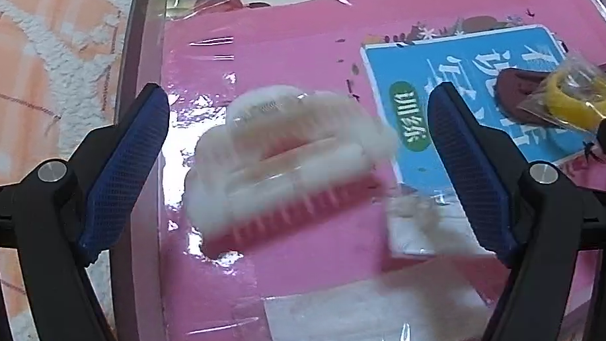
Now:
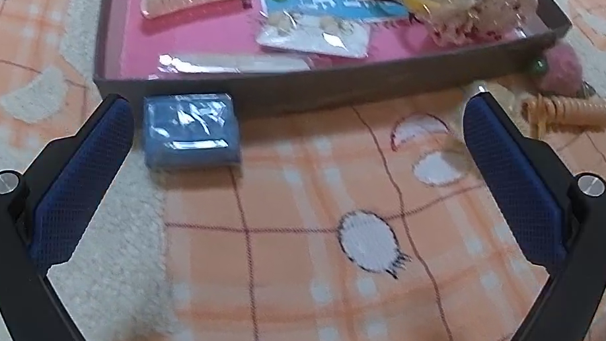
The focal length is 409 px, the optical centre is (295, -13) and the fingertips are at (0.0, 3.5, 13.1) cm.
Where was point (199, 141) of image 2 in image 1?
out of view
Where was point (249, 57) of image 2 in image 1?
[388, 305]
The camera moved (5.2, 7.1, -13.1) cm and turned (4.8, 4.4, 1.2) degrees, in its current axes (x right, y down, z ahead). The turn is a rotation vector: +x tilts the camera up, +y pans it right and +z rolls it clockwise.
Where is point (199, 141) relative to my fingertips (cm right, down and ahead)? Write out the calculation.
In image 1: out of view, so can't triangulate
Depth ≈ 16.4 cm
Right of the camera ≈ -4.2 cm
Down from the camera ≈ 6.7 cm
Offset = (right, down, depth) − fingertips = (-4.2, 6.7, 16.4) − (0.0, 3.5, 13.1) = (-4.2, 3.2, 3.3) cm
If I closed now, would that point be between the fingertips? no
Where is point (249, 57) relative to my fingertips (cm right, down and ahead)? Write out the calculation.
In image 1: (388, 305)
Lens distortion: too large to triangulate
Depth ≈ 21.4 cm
Right of the camera = (x − centre x) × depth / focal length = (249 − 295) × 21.4 / 409 = -2.4 cm
Down from the camera = (y − centre y) × depth / focal length = (57 − (-13)) × 21.4 / 409 = 3.7 cm
Offset = (right, down, depth) − fingertips = (-2.4, 3.7, 21.4) − (0.0, 3.5, 13.1) = (-2.4, 0.2, 8.3) cm
If I closed now, would that point be between the fingertips? no
